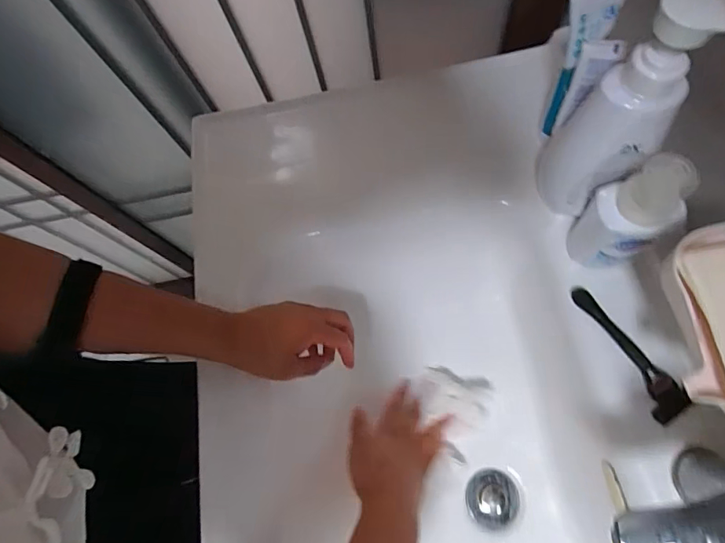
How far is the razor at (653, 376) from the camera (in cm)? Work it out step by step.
Opposite edges: (579, 286), (673, 422)
Actual size across the line of sight ~ 15.7 cm
Apparent size = sqrt((673 - 579)**2 + (422 - 286)**2) = 165 px
Focal length ~ 440 px
Distance = focal length * actual size / apparent size = 440 * 15.7 / 165 = 41.9 cm
